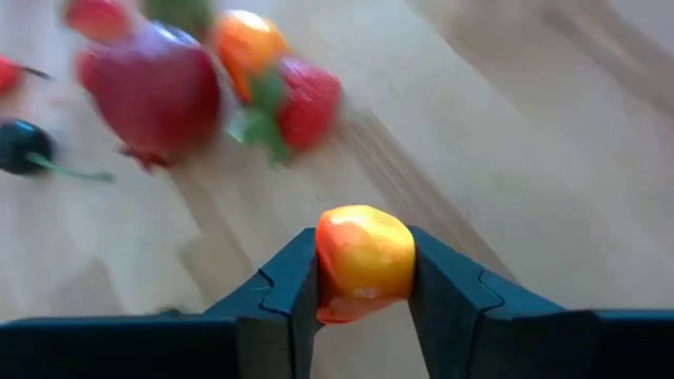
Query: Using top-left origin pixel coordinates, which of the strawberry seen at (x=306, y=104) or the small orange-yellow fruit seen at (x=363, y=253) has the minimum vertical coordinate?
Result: The strawberry.
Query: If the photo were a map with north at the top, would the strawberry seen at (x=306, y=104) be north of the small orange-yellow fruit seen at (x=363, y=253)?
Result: Yes.
